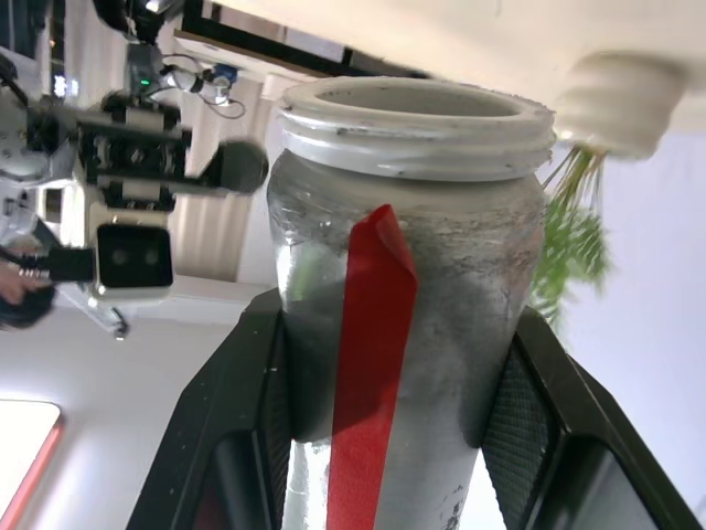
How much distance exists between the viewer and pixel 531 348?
0.234 ft

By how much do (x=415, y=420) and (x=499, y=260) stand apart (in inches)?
1.14

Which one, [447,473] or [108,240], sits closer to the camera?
[447,473]

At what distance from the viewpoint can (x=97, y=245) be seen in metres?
0.228

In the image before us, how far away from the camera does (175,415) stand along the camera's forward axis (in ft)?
0.205

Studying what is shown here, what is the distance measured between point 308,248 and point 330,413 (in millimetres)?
28

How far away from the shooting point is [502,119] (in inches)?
2.37

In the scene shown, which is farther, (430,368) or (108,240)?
(108,240)

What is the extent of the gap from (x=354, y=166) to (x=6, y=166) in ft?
0.926

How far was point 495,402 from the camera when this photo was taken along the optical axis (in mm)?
79

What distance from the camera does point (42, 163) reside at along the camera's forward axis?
25.8cm

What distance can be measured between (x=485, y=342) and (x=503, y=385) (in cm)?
1.4

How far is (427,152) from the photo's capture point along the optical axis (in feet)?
0.191

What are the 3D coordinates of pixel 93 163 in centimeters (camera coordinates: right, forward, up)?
(-14.4, 23.7, 5.5)

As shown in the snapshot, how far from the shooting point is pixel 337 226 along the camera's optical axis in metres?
0.062

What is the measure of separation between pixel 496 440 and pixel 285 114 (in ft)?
0.221

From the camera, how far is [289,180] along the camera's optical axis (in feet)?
0.224

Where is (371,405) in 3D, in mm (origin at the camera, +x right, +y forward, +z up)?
(3, 68, -22)

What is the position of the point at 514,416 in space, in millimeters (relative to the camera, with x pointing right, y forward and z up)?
(26, 71, -25)

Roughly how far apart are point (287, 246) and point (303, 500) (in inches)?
2.08

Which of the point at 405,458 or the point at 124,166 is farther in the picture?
the point at 124,166
